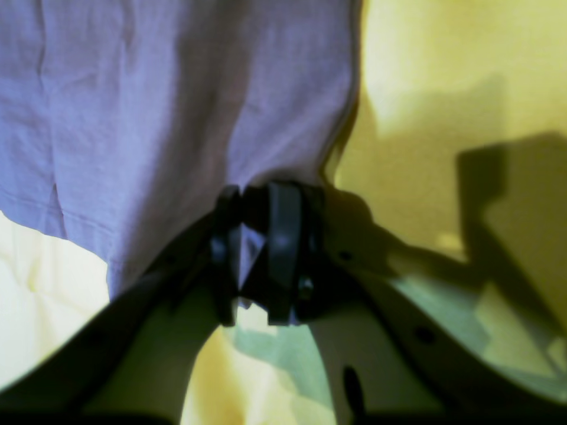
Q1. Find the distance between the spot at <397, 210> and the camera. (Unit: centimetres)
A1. Its depth is about 10.5 cm.

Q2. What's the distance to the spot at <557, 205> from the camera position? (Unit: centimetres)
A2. 8.7 cm.

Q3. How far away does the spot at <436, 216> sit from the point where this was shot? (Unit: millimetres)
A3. Roughly 101 mm from the viewpoint.

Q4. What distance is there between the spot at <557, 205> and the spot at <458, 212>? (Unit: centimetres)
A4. 2.2 cm

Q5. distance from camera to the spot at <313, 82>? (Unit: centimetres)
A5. It's about 10.6 cm away.

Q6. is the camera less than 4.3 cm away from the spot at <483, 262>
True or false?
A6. False

